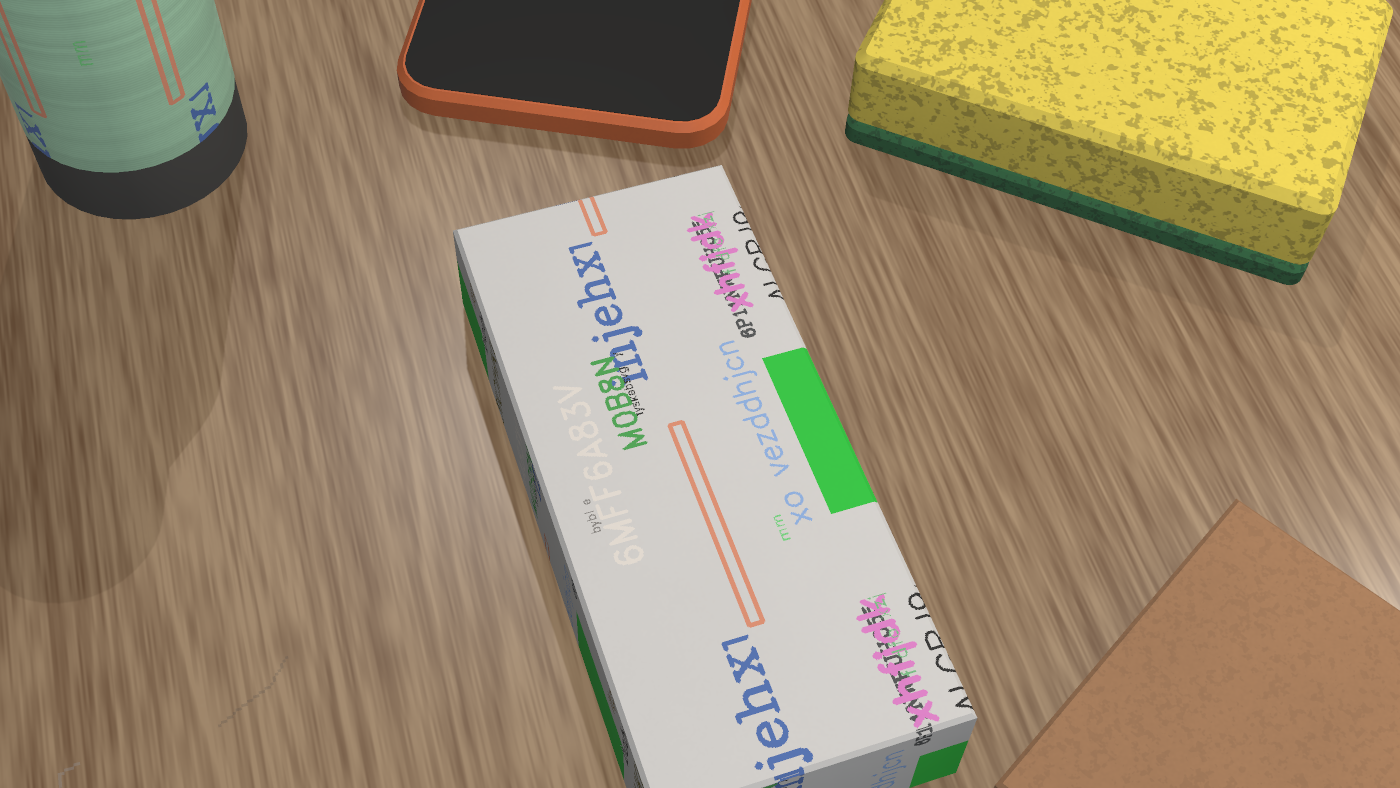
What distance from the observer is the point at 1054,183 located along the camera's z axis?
37.1 cm

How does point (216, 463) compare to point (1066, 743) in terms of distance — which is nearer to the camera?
point (1066, 743)

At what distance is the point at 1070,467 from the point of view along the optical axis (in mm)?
342

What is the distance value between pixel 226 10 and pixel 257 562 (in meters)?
0.146

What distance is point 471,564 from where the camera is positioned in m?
0.327

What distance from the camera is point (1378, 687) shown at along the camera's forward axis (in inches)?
11.54

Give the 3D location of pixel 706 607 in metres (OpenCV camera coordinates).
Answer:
(0.001, 0.036, 0.295)

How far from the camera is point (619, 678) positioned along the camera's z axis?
28.8cm

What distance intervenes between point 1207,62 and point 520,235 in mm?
149

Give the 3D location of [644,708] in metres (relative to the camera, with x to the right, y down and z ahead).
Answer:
(-0.009, 0.051, 0.285)

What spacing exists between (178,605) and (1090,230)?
20.0cm

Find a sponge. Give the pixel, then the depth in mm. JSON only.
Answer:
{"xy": [1135, 111], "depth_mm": 360}

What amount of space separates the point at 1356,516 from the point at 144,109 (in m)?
0.248

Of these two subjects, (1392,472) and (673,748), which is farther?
(1392,472)

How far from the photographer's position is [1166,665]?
29.4 centimetres

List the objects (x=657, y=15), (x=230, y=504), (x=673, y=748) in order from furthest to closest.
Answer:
(x=657, y=15)
(x=230, y=504)
(x=673, y=748)

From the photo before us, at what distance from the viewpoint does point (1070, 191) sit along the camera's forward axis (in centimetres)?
37.4

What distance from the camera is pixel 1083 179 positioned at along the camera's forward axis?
36.7 cm
